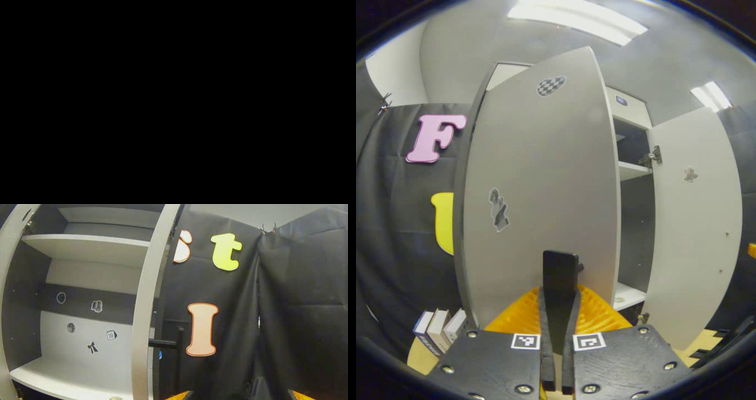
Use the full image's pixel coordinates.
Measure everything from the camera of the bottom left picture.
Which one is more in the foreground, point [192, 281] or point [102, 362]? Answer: Pretty sure it's point [102, 362].
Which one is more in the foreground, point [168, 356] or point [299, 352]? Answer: Pretty sure it's point [299, 352].
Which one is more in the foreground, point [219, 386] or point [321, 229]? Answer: Pretty sure it's point [321, 229].
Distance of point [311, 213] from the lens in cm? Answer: 68.2 cm.
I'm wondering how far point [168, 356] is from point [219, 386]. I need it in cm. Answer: Estimated: 35.8 cm.
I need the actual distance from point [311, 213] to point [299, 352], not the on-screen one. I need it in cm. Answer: Just about 83.7 cm.
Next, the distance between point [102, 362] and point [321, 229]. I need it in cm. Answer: I get 114.6 cm.
